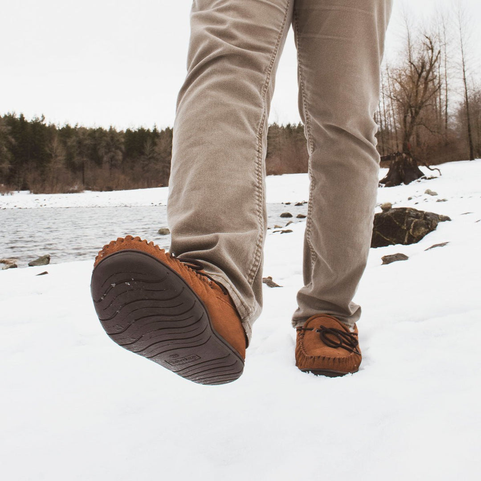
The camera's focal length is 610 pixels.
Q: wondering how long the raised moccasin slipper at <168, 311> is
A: about 0.269 meters
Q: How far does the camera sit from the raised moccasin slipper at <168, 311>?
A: about 0.889 meters
